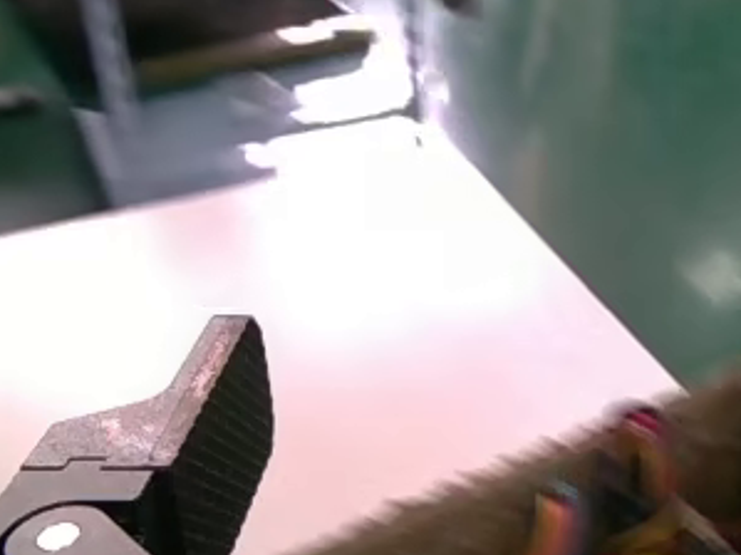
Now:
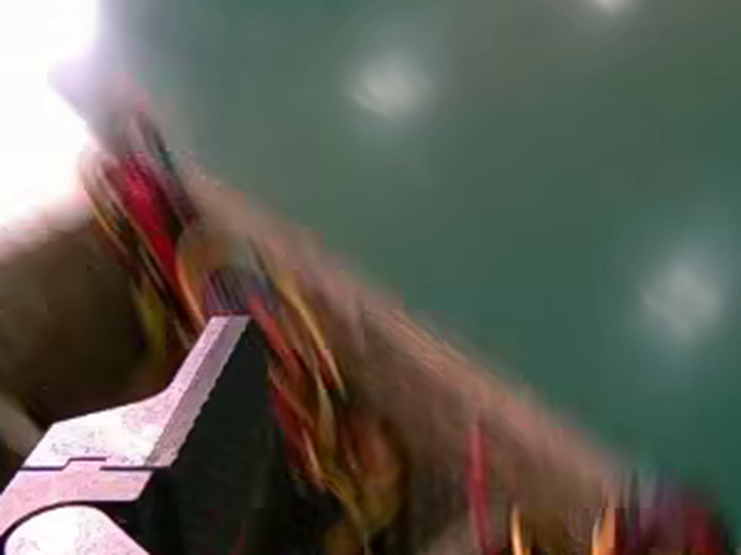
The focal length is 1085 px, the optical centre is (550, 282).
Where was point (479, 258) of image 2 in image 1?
out of view
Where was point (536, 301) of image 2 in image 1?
out of view
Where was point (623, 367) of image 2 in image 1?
out of view
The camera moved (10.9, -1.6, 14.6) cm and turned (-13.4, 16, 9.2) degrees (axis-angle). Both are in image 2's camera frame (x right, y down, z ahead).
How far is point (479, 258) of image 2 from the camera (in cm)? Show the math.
Same point in image 1: out of view, so can't triangulate
Estimated depth ~ 148.8 cm
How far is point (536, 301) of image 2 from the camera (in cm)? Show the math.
Same point in image 1: out of view, so can't triangulate
Estimated depth ~ 144.9 cm
